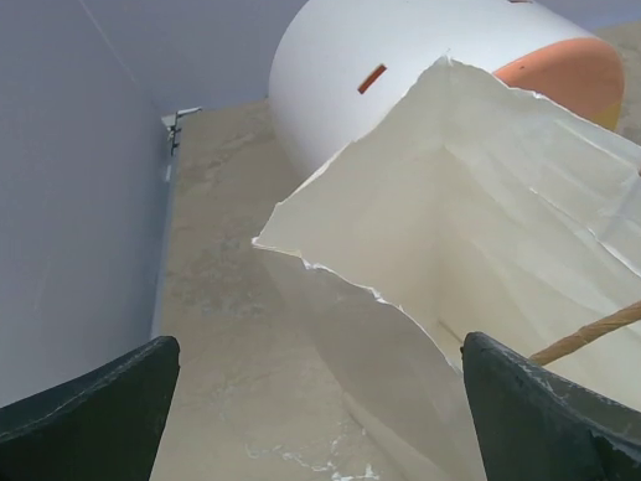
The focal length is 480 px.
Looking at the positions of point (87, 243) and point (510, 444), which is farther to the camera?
point (87, 243)

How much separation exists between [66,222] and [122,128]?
187 millimetres

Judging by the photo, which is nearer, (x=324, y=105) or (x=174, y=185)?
(x=324, y=105)

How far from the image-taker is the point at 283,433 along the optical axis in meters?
0.441

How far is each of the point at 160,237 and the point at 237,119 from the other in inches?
7.57

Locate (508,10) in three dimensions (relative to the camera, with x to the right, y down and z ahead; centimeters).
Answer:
(11.9, -14.5, 30.3)

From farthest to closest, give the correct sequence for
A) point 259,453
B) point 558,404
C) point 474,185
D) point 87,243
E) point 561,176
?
point 87,243 > point 259,453 > point 474,185 > point 561,176 > point 558,404

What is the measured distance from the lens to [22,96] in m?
0.455

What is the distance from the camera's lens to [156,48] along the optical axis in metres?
0.642

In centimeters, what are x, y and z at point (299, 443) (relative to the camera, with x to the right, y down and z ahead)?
(-1.9, 18.5, 43.3)

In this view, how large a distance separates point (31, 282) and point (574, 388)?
1.439ft

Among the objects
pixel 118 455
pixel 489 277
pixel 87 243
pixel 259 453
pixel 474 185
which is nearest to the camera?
pixel 118 455

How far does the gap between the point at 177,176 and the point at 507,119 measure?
0.505 metres

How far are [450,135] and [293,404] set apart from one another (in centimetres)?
30.5

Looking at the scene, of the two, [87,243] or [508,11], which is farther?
[87,243]

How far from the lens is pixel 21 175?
432mm

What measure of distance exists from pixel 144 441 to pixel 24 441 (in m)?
0.049

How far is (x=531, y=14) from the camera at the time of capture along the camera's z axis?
0.300m

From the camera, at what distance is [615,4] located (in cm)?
61.1

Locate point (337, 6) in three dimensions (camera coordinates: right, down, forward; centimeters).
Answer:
(1.2, -16.2, 34.0)

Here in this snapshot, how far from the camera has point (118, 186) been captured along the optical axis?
58.2cm

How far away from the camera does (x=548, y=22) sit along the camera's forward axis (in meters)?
0.292

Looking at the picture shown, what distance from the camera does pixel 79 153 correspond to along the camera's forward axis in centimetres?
52.2
